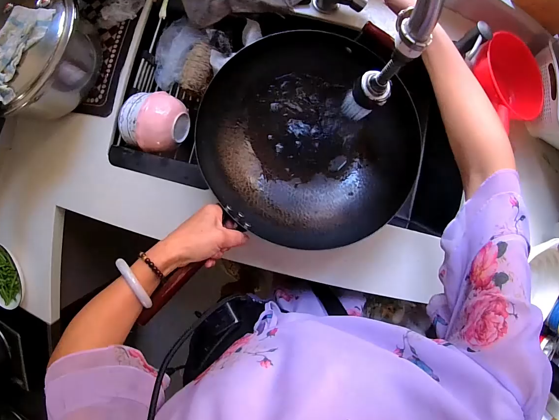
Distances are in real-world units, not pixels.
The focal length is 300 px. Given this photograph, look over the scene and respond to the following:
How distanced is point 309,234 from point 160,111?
1.094 feet

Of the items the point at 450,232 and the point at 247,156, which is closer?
the point at 450,232

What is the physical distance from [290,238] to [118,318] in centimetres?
26.6

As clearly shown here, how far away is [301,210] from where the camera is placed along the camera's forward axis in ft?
1.678

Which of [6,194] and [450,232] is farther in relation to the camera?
[6,194]

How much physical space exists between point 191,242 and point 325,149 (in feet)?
0.955

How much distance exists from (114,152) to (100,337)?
0.369 meters

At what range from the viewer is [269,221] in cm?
48.1

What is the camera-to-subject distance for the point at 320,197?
521 millimetres

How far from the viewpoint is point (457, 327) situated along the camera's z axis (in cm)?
23.0

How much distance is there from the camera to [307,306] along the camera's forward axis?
55.3 cm

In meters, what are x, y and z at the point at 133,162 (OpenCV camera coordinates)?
(-0.266, -0.088, 0.503)

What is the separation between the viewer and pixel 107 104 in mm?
503

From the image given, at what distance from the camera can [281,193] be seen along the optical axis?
0.518 meters

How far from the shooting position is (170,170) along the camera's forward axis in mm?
519

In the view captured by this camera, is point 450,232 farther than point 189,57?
No

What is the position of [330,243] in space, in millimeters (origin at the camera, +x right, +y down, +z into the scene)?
(78, 49, 453)

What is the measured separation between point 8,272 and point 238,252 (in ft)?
1.960

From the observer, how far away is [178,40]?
0.529 metres

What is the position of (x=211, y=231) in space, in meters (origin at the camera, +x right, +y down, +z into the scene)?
(-0.086, 0.028, 0.382)

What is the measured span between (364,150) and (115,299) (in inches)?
17.38
